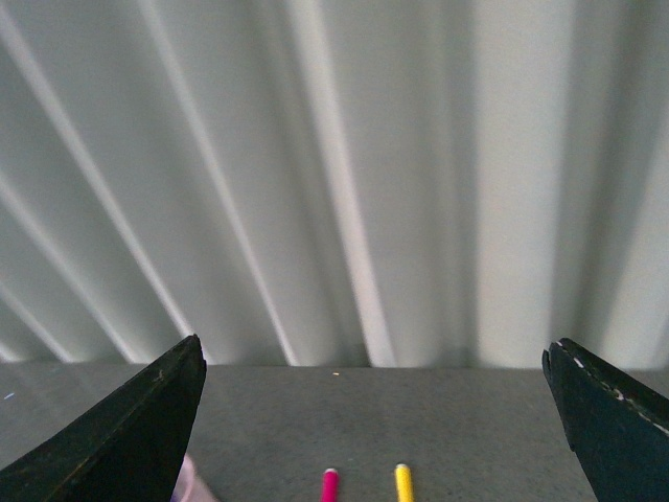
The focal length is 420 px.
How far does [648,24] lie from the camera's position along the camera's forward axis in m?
0.348

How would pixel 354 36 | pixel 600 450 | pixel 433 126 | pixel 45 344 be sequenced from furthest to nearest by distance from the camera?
pixel 45 344 > pixel 433 126 > pixel 354 36 > pixel 600 450

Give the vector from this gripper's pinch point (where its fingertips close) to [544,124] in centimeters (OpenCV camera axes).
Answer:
(17.8, -13.9, 26.7)

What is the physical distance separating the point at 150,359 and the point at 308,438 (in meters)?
0.355

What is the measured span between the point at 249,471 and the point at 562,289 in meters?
0.451

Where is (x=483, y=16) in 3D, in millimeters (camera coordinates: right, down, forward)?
(121, -195, 335)

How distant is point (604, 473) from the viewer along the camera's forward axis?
0.080 metres

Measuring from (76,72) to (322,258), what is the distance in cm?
34.6

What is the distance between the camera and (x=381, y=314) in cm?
54.0

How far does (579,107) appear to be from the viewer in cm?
37.1

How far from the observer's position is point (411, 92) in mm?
389

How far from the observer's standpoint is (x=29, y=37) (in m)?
0.408

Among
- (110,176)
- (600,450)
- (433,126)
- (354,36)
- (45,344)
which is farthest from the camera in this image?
(45,344)

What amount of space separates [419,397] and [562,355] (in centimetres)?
50.8

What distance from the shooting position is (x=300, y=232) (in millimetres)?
530

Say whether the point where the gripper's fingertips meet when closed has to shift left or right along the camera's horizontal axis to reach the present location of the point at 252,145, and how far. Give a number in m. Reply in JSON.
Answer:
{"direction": "left", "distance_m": 0.097}

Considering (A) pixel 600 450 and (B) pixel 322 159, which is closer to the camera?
(A) pixel 600 450

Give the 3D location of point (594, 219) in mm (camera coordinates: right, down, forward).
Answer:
(290, -42, 462)

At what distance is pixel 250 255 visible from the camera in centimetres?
51.5

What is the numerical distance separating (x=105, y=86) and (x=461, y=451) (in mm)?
577

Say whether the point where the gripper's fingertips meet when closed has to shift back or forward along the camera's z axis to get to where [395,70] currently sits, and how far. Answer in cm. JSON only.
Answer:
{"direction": "forward", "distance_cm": 27.6}

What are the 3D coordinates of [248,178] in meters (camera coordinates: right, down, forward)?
(-0.097, -0.087, 0.466)

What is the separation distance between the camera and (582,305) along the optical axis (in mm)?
537

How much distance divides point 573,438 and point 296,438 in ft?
1.705

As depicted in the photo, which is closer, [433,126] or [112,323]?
[433,126]

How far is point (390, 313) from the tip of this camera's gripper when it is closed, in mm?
447
